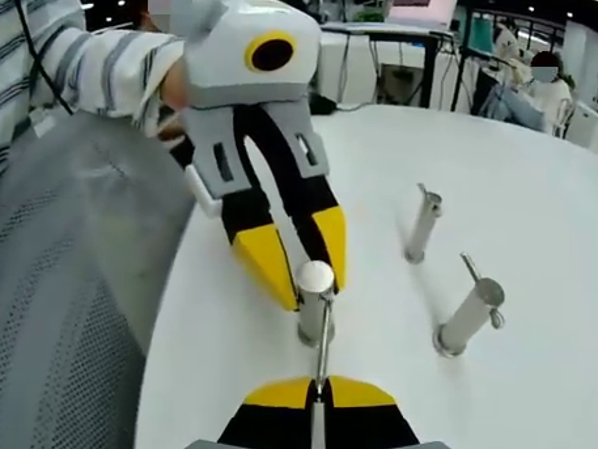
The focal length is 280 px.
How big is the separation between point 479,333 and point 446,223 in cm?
12.2

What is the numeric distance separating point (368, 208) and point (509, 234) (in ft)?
0.531

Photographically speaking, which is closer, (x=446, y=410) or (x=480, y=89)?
(x=446, y=410)

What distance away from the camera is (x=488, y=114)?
152.5 cm

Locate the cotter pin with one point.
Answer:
(323,346)

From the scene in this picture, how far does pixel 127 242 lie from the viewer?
0.729 feet

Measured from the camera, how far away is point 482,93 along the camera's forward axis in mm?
1581

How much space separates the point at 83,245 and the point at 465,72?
2233mm

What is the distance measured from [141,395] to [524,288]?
12.83 inches

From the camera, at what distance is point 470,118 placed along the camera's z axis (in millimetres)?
497

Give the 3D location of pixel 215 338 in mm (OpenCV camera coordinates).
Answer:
(-60, 79, 179)

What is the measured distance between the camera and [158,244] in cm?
25.1

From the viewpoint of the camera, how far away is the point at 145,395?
14.4cm

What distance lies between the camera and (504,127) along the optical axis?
481mm

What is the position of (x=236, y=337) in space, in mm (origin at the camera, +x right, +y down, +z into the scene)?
(-45, 77, 179)

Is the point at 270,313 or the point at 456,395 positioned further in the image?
the point at 270,313

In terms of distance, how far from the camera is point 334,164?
0.339 meters
